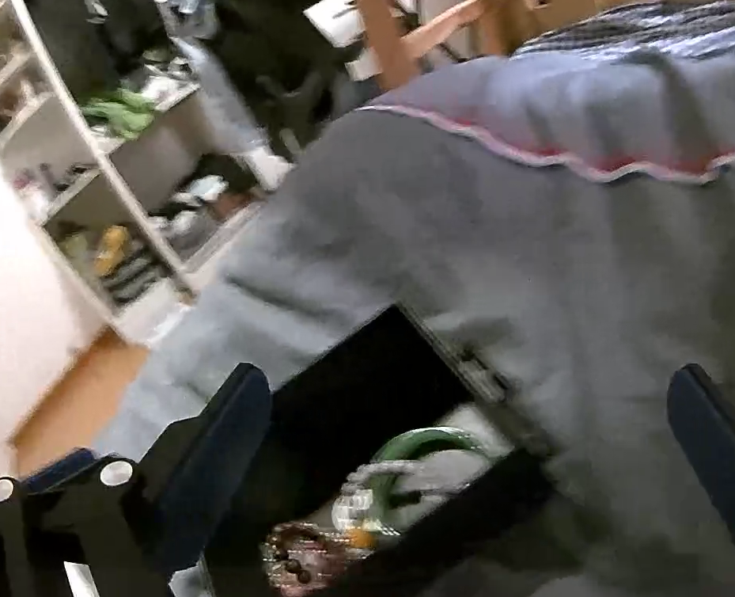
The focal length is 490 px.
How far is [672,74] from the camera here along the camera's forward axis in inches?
13.72

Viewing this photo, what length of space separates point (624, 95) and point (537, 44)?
0.410 m

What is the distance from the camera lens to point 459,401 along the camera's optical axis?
0.289m

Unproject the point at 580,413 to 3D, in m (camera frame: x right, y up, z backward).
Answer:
(0.105, -0.061, -0.229)

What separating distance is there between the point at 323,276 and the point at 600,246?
7.44 inches

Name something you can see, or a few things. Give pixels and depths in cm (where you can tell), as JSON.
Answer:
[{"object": "box", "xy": [352, 382], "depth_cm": 28.1}, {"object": "bangle", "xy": [423, 445]}]

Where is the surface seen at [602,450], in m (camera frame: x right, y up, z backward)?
(0.109, -0.076, -0.209)

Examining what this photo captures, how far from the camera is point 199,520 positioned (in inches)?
3.39

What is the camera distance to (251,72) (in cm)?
137.3

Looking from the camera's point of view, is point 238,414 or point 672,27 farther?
point 672,27

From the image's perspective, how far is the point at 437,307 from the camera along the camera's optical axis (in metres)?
0.321

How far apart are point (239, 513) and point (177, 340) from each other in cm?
16.5

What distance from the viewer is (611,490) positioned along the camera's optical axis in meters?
0.194

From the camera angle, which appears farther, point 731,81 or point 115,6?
point 115,6

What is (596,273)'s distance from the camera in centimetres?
27.6

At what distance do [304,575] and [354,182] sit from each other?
271 millimetres

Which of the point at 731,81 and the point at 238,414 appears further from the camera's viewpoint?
the point at 731,81

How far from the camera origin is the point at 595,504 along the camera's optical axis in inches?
7.88
